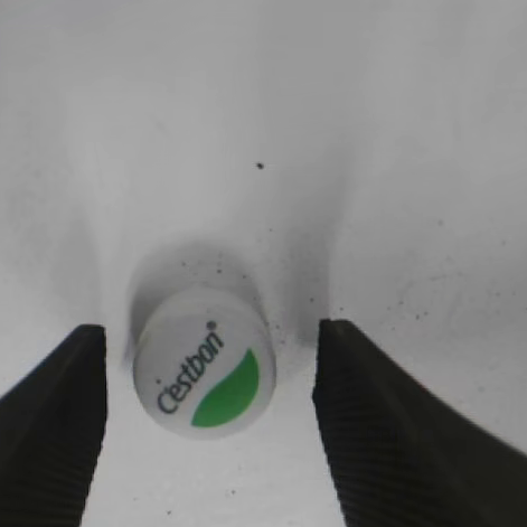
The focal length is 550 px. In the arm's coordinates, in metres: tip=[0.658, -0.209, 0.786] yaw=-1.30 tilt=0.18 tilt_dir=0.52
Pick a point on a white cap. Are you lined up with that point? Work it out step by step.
White cap: pixel (206, 375)
Where the gripper would land: (213, 363)
Error right in the image ≈ -0.002 m
Error up in the image ≈ 0.001 m
Image right, in the arm's axes = (cos(yaw), sin(yaw)) = (cos(-1.30), sin(-1.30)) = (0.267, -0.964)
Image up, in the arm's axes = (-sin(yaw), cos(yaw)) = (0.964, 0.267)
Move = error right × image right + error up × image up = -0.002 × (0.267, -0.964) + 0.001 × (0.964, 0.267) = (0.000, 0.002) m
Goal = tip + move = (0.658, -0.209) + (0.000, 0.002) = (0.658, -0.207) m
Length of the move = √(0.000² + 0.002²) = 0.002 m
Lined up (within 0.02 m)? 0.002 < 0.02, so yes
